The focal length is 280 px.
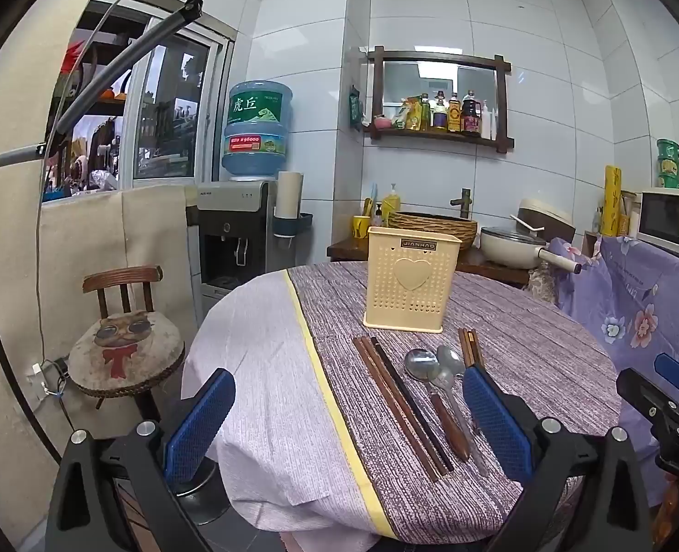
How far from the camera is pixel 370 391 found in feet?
0.966

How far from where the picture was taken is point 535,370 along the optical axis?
0.319 metres

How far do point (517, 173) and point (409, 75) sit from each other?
0.774 m

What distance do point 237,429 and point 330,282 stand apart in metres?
0.450

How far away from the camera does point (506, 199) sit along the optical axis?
1220mm

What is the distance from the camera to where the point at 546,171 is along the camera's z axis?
3.606ft

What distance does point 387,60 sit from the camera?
3.955 ft

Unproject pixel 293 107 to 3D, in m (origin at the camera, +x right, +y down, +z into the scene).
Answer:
(-0.203, -0.734, 1.056)

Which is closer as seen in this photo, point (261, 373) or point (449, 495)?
point (449, 495)

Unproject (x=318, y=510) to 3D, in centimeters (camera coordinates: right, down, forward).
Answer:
(-1.8, 17.8, 16.0)

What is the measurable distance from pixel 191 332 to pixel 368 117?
1.361 metres

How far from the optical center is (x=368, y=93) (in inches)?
50.91

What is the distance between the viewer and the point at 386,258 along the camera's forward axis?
41.3 centimetres

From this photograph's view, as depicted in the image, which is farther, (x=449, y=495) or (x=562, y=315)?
(x=562, y=315)

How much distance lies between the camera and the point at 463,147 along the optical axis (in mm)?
1228

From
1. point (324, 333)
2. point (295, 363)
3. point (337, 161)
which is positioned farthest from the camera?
point (337, 161)

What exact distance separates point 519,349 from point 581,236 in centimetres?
129.8

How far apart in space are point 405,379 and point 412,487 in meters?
0.155

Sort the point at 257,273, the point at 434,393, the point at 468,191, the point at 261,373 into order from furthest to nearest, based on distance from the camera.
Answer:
the point at 468,191
the point at 257,273
the point at 261,373
the point at 434,393

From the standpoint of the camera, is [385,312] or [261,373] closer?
[261,373]

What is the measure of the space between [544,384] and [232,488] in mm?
402

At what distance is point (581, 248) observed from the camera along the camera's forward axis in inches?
43.96

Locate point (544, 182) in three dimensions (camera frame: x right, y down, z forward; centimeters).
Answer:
(105.6, -50.0, 111.8)
